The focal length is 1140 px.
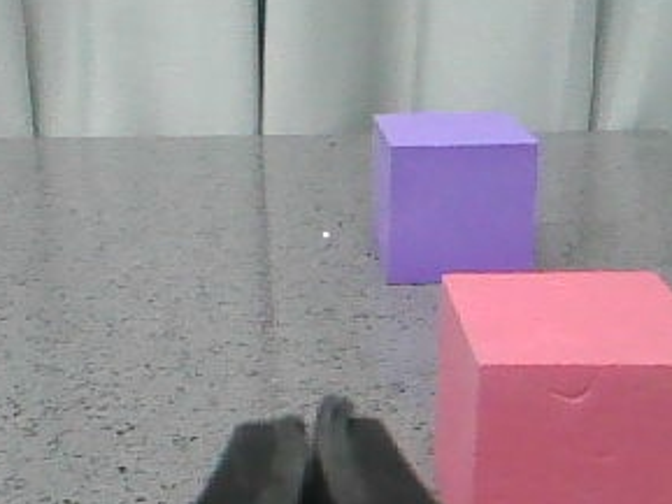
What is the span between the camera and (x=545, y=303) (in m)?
0.297

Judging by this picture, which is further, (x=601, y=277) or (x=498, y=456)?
(x=601, y=277)

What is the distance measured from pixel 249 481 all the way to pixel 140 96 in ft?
2.105

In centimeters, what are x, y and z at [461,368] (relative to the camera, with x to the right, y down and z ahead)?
(3.1, 2.9, 28.7)

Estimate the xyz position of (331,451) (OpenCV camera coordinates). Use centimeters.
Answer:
(0.0, 1.9, 11.0)

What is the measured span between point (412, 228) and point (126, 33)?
319 mm

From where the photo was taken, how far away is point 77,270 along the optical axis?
492mm

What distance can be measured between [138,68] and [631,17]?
0.312 metres

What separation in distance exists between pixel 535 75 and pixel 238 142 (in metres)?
0.193

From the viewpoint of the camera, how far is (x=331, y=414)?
12.2 centimetres

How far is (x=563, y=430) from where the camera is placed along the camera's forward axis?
266mm

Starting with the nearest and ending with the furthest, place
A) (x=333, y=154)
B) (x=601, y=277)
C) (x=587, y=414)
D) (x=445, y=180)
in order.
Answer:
(x=587, y=414) → (x=601, y=277) → (x=445, y=180) → (x=333, y=154)

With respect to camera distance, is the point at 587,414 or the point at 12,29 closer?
the point at 587,414

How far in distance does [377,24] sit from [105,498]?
466 mm

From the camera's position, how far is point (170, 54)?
0.713 m

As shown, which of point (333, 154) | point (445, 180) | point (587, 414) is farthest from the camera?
point (333, 154)

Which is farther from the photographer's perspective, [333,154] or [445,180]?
[333,154]

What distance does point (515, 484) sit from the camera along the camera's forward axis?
0.892ft

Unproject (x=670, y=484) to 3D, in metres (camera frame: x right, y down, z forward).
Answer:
(0.078, 0.054, 0.271)

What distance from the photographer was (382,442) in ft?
0.370

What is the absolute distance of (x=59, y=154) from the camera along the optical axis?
683 mm

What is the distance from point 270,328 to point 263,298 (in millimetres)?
30

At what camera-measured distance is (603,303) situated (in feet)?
0.978
